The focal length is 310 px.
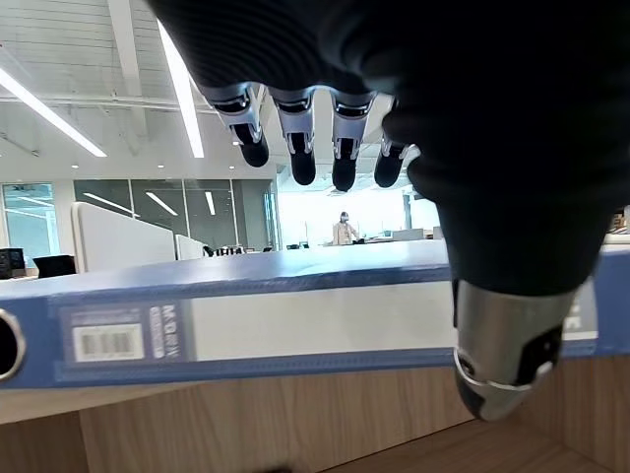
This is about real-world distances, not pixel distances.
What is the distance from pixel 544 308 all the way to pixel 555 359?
0.064 feet

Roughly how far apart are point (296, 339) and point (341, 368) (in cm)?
2.0

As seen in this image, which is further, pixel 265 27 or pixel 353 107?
pixel 353 107

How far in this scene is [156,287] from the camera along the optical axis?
11.7 cm

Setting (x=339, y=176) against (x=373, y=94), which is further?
(x=339, y=176)

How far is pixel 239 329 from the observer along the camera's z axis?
0.116 m

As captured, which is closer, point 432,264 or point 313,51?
point 313,51

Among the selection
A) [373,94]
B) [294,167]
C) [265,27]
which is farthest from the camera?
[294,167]

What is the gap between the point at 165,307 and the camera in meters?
0.117

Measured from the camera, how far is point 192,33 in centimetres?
6.4

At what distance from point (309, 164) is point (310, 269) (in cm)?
7.8

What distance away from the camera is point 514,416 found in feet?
1.642

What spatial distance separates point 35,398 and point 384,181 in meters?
0.191

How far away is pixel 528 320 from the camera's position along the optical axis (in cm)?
6.9

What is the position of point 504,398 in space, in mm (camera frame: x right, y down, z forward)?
(48, 38, 82)

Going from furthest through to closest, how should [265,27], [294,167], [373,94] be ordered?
[294,167] → [373,94] → [265,27]

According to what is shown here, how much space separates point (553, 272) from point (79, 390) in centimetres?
17.4

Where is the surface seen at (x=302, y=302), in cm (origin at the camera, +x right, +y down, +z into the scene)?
(-0.7, 1.8, 11.2)

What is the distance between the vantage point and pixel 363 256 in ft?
0.485

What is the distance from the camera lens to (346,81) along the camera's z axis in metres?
0.084

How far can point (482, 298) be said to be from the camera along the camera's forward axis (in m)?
0.073

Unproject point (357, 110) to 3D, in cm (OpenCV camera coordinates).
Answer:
(1.5, -5.9, 12.8)
